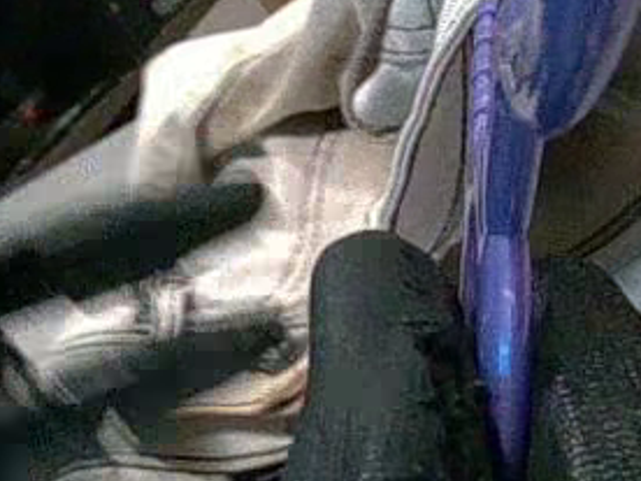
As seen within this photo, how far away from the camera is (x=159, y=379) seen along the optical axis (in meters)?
0.210

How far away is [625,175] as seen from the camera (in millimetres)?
231

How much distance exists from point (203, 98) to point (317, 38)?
68 millimetres

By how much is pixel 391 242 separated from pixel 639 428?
0.031 m

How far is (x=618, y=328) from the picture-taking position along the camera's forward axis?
0.073 meters

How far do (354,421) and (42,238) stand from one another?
0.632 feet

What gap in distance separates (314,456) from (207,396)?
155 mm

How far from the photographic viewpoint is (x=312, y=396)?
7.0cm

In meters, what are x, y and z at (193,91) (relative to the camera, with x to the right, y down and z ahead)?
(-0.048, -0.057, 0.363)

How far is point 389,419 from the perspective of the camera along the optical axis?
6.4 centimetres

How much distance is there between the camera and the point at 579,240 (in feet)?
0.787

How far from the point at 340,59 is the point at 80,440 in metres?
0.159

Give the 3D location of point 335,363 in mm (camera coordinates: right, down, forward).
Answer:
(1, 9, 71)

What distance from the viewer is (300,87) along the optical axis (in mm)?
335

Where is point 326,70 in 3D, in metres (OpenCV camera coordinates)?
(0.002, -0.058, 0.319)

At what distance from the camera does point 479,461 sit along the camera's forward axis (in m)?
0.064

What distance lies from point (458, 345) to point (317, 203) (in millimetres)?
264

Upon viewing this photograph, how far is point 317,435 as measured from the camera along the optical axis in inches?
2.58
